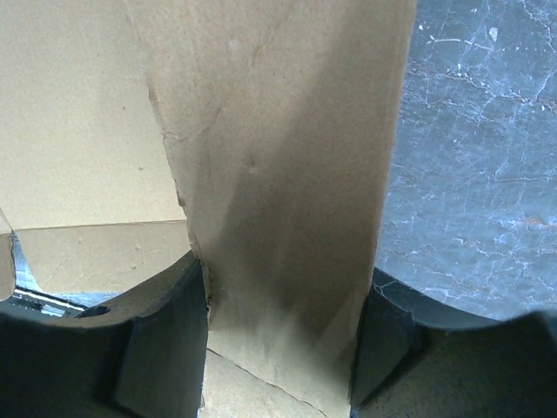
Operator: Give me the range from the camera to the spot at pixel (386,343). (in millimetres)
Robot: Roughly 76mm.
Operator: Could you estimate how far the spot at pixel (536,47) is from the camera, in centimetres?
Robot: It's 23.1cm away.
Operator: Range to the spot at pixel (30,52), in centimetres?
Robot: Roughly 21.0cm from the viewpoint.
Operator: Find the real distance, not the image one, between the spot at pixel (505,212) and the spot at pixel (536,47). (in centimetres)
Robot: Approximately 13.7cm.
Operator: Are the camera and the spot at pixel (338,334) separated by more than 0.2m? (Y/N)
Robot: N
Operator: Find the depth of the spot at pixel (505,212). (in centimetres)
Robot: I'd say 30.2cm.
